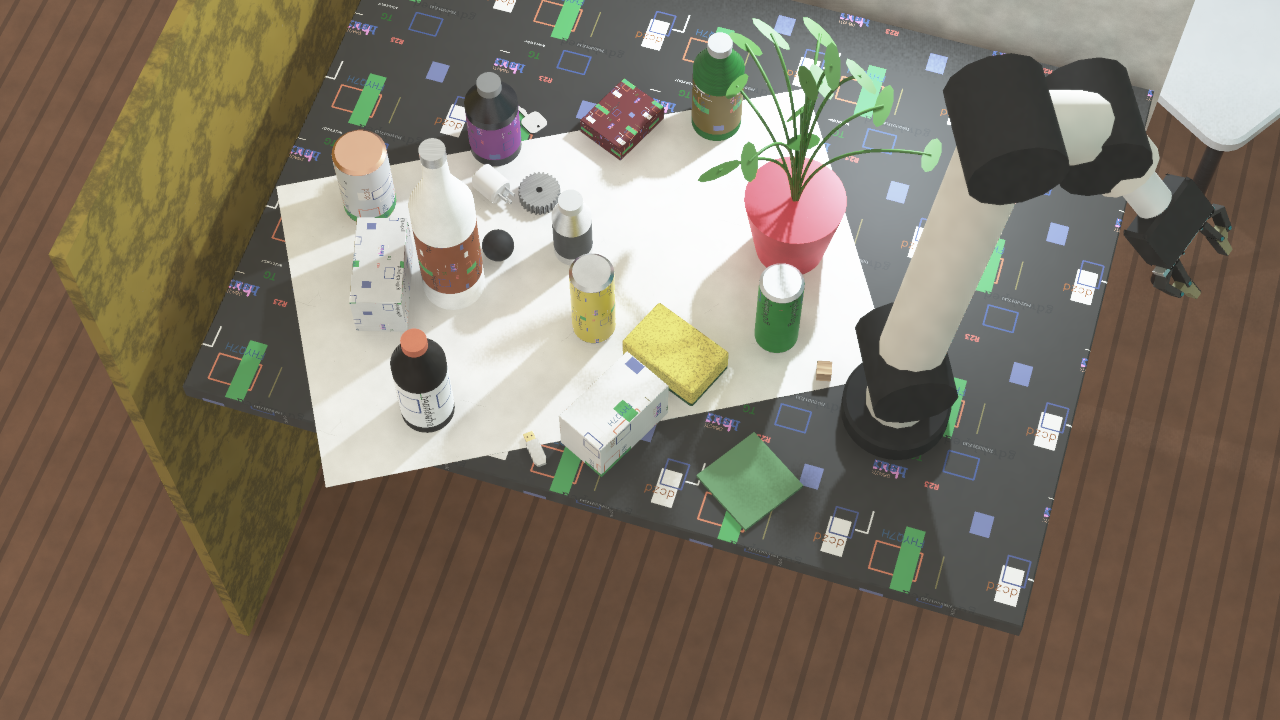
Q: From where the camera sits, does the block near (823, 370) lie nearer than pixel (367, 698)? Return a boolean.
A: true
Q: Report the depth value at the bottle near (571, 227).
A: The depth is 2.56 metres.
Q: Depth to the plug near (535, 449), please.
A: Looks like 2.52 metres.
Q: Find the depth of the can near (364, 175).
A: That's 2.56 metres.
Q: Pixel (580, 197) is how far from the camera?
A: Pixel (580, 197) sits about 2.55 metres away.
